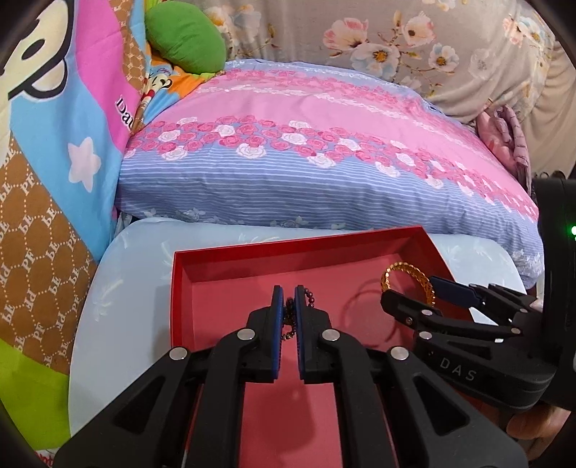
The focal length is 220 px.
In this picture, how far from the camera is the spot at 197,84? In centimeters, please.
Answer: 44.6 centimeters.
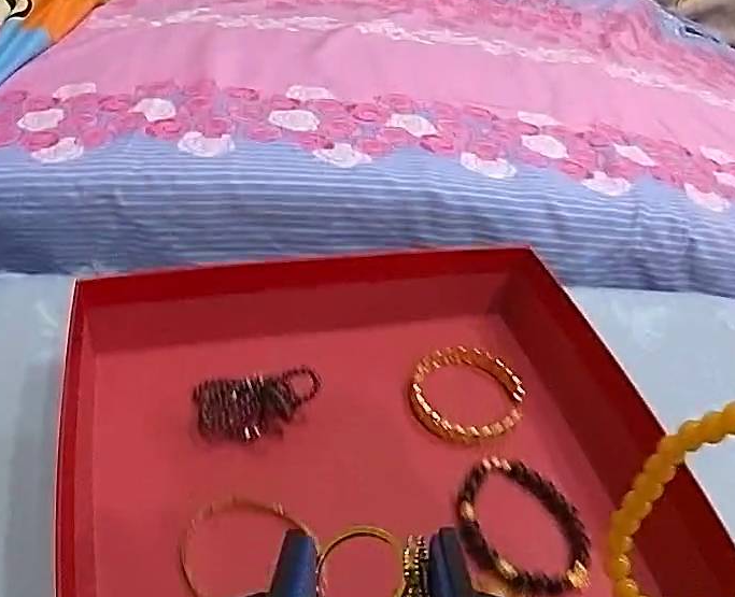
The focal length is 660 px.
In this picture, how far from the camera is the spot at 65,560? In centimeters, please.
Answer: 18.9 centimeters.
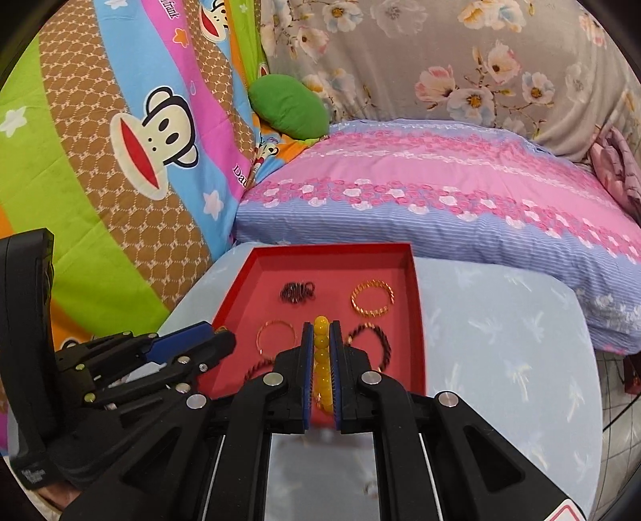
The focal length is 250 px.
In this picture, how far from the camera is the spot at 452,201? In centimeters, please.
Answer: 41.9 centimeters.
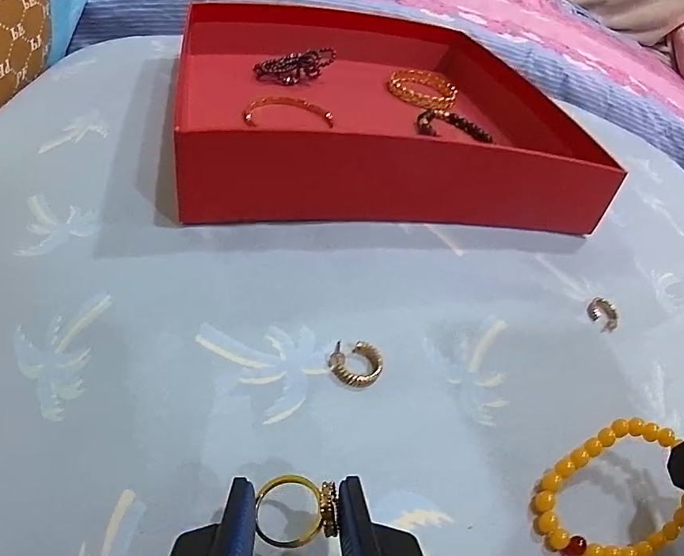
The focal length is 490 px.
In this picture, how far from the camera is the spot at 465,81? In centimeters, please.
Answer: 40.2 centimeters.
